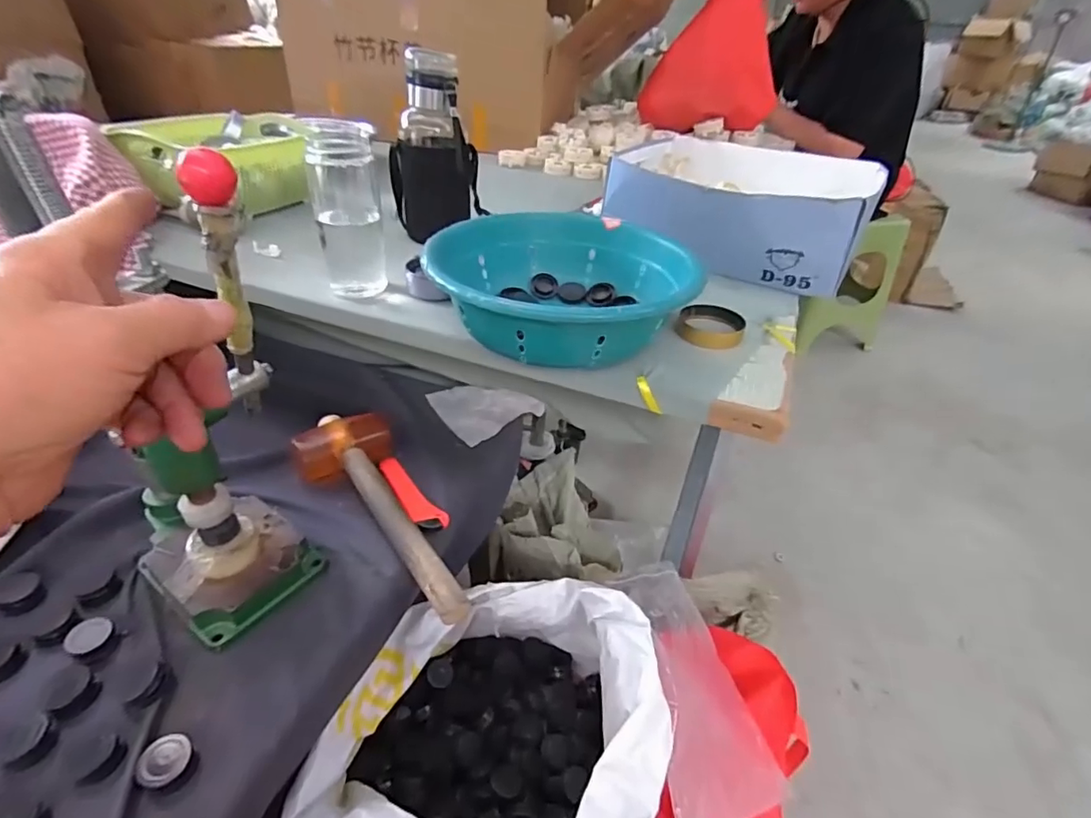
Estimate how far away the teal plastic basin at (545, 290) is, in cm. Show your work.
Endpoints: (423, 271), (704, 271)
Real size ≈ 28.1 cm
Size in pixels = 704 - 423 = 281 px
Focal length ≈ 530 px
Depth = focal length * real size / size in pixels = 530 * 28.1 / 281 = 53.0 cm
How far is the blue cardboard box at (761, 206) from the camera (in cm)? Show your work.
Endpoints: (605, 181), (871, 220)
Real size ≈ 39.0 cm
Size in pixels = sqrt((871 - 605)^2 + (220 - 181)^2) = 269 px
Depth = focal length * real size / size in pixels = 530 * 39.0 / 269 = 76.8 cm
